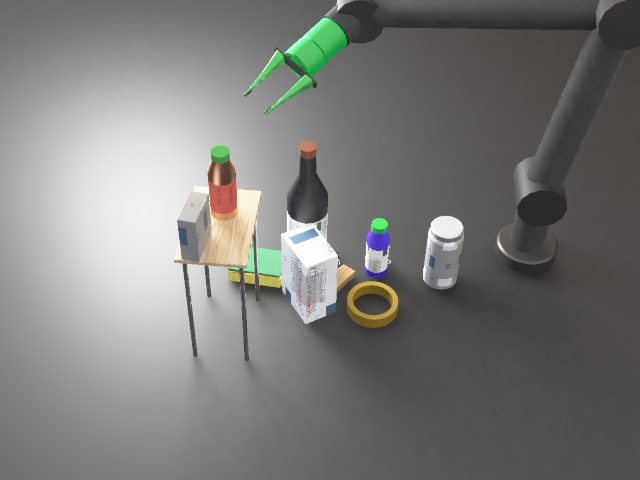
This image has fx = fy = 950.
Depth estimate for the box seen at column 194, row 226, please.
Maybe 1.47 metres.
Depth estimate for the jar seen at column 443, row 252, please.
Maybe 1.77 metres.
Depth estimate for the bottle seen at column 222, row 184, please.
Maybe 1.54 metres.
